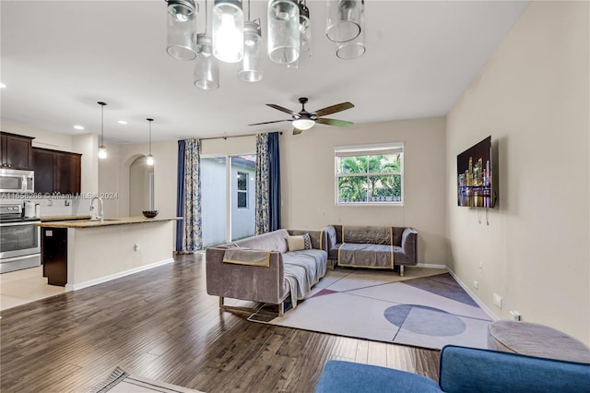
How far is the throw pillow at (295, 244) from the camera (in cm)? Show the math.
Edge pixels: (286, 242), (304, 242)
Physical size ~ 32.3 cm
Size in pixels = 304 - 286 = 18 px
Focal length ~ 270 px
Distance from the camera = focal length * physical size / size in pixels = 270 * 32.3 / 18 = 484.5 cm
